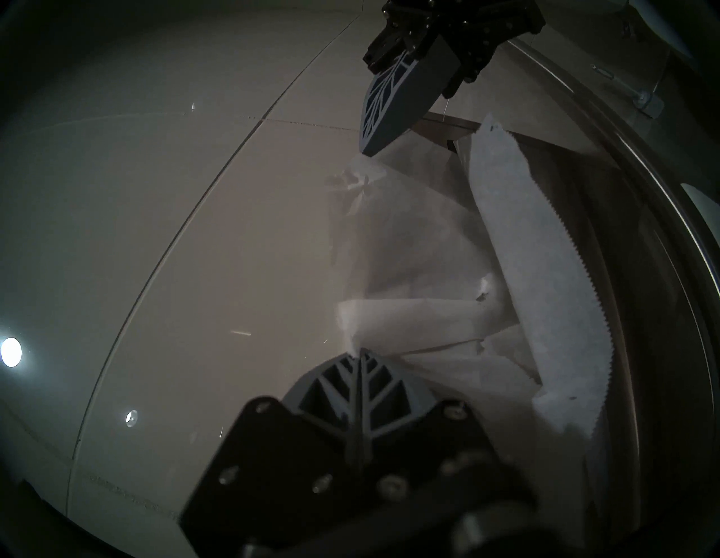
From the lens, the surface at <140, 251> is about 15.0 centimetres away.
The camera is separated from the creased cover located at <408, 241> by 16.4 centimetres.
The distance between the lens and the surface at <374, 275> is 15.2 centimetres.
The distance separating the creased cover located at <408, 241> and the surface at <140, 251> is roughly 16.4 centimetres.
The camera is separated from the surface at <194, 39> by 45.2 centimetres.
